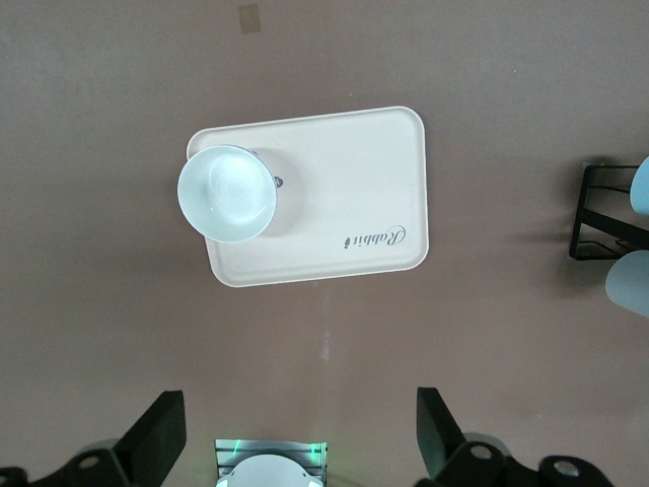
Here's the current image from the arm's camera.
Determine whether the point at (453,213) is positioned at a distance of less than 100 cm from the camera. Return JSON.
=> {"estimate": true}
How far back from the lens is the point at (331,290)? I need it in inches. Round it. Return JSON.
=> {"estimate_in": 23}
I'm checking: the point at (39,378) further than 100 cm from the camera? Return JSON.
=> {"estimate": false}
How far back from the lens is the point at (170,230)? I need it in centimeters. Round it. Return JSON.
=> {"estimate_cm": 55}
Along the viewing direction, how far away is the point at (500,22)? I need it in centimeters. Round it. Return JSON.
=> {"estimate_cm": 46}
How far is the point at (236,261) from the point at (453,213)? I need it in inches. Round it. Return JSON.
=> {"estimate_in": 12}
